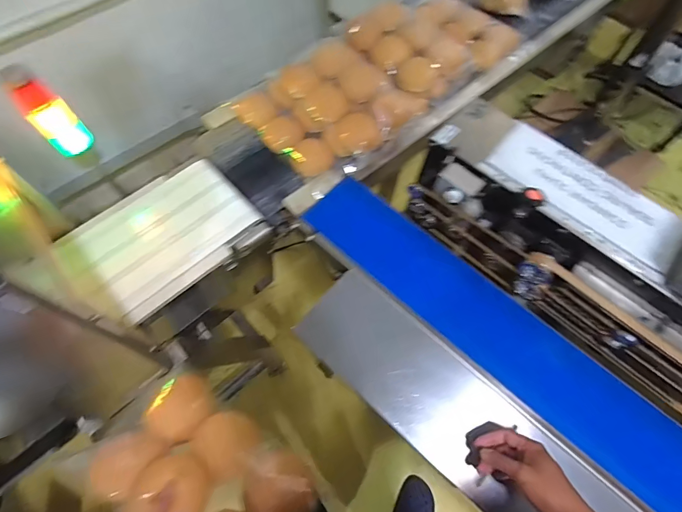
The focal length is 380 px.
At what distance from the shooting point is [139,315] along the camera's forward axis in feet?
2.24

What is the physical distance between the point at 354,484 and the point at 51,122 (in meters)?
1.24

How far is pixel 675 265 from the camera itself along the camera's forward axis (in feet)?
1.79

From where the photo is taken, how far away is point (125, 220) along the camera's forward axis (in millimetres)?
784

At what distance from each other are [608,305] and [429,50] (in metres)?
0.74

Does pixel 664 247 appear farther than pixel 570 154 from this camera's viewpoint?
No

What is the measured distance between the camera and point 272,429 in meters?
1.26

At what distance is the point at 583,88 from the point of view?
2143 mm

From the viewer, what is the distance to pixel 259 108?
0.93m

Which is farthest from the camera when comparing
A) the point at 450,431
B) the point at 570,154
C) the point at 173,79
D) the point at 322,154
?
the point at 173,79

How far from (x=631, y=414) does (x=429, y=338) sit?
0.33 m

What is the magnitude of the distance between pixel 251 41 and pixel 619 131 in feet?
5.81

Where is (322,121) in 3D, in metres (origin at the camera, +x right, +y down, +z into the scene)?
(-0.045, -0.322, 0.909)

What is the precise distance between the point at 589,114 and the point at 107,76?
6.508 feet

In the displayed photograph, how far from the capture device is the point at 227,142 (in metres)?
0.92

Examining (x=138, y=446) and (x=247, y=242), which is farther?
(x=247, y=242)

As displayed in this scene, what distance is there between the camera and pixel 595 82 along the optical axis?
2133mm

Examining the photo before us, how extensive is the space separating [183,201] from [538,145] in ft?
2.30

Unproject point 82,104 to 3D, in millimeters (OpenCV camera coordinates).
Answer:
(-729, -427, 1071)

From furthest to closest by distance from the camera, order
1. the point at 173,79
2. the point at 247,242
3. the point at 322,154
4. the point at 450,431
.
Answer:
the point at 173,79 > the point at 322,154 > the point at 247,242 > the point at 450,431

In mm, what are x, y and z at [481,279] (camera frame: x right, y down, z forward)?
(259, 43, 697)

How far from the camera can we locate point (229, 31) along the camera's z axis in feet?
4.12

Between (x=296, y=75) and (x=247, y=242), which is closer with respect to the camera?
(x=247, y=242)
